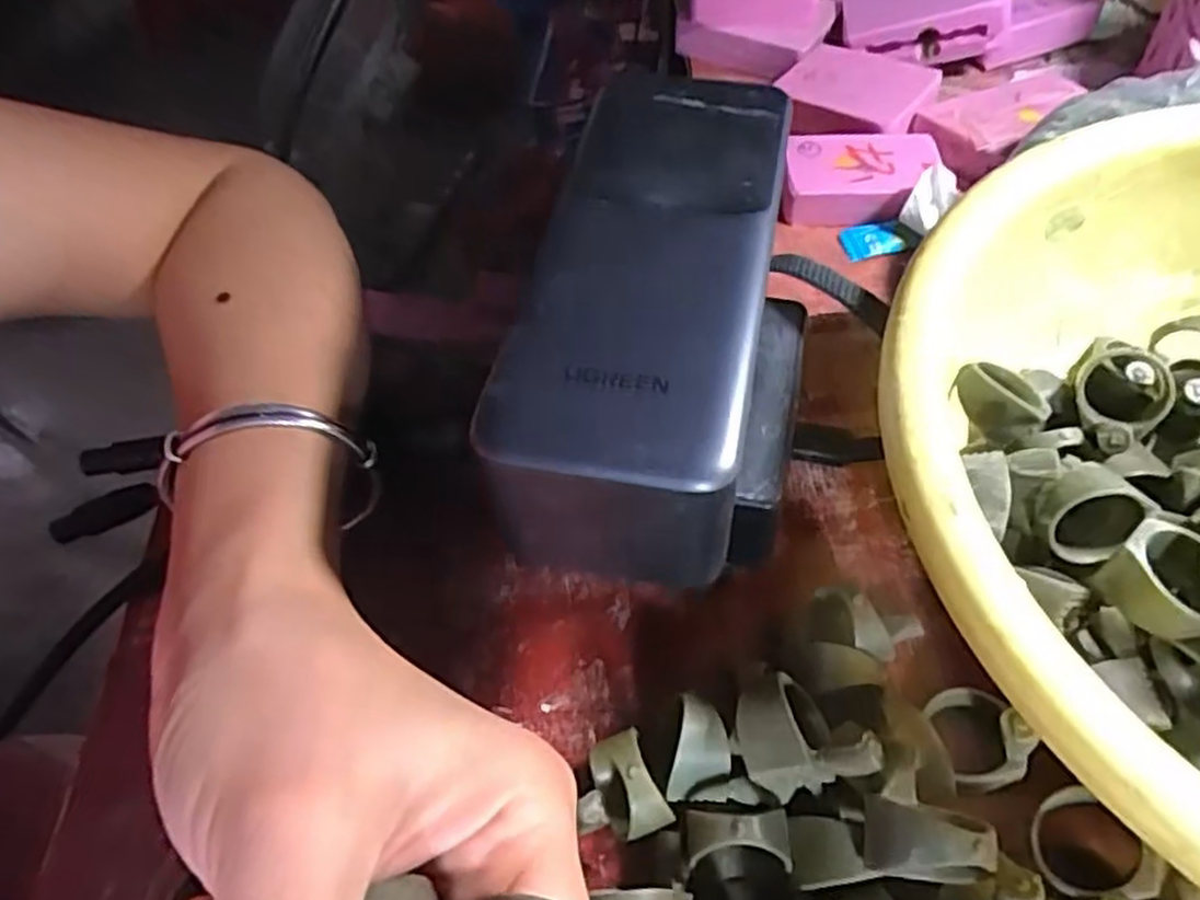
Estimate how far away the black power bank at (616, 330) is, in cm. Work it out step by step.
Edges: (671, 75), (610, 578)
True size ≈ 12.6 cm
Apparent size = √((671 - 610)² + (578 - 75)²) = 507 px
Focal length ≈ 780 px
Depth = focal length · true size / apparent size = 780 · 12.6 / 507 = 19.4 cm
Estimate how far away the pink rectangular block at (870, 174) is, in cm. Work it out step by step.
Edges: (786, 163), (940, 161)
True size ≈ 7.0 cm
Apparent size = √((940 - 786)² + (163 - 161)²) = 154 px
Depth = focal length · true size / apparent size = 780 · 7.0 / 154 = 35.5 cm
